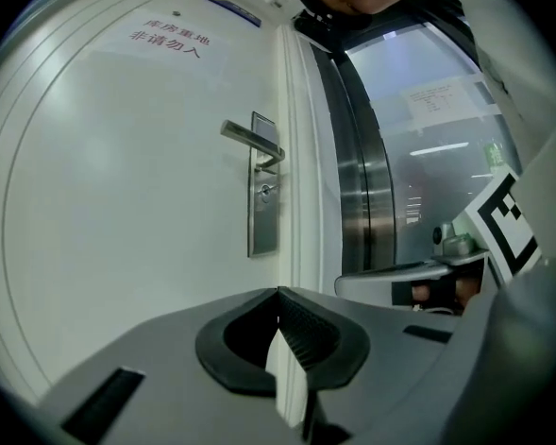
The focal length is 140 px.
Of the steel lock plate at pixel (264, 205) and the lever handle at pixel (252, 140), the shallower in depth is the lever handle.
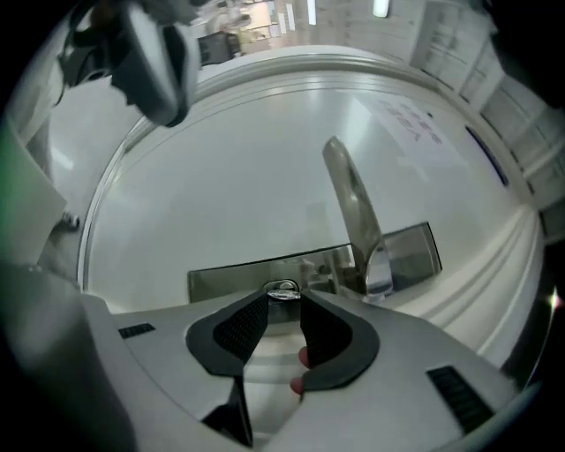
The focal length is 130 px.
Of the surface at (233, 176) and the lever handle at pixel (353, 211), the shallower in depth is the lever handle at pixel (353, 211).
